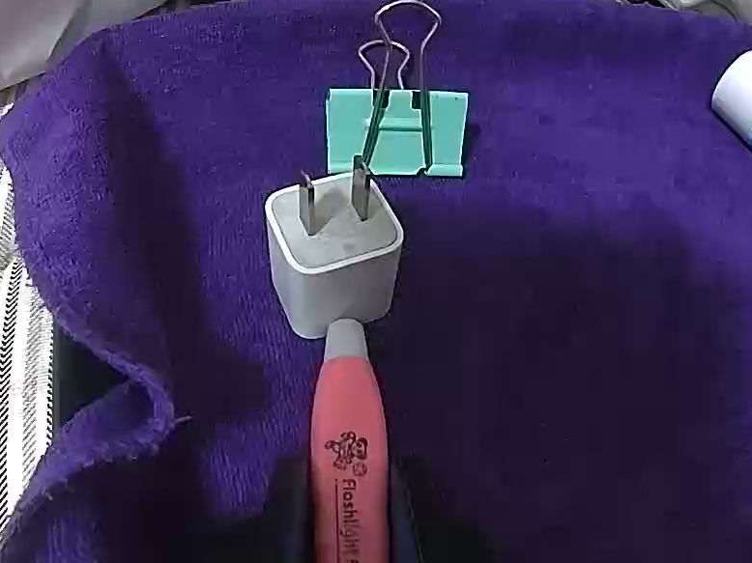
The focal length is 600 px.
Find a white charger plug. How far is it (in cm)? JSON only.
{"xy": [333, 271], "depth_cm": 12.7}
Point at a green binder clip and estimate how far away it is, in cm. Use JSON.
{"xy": [399, 131], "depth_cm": 16.8}
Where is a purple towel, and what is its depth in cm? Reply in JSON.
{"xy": [597, 349], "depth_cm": 15.0}
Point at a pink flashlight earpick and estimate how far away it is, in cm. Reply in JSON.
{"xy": [351, 474], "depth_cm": 11.8}
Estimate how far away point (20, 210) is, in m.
0.129
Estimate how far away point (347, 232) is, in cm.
13.0
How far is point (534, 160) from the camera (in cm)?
18.6
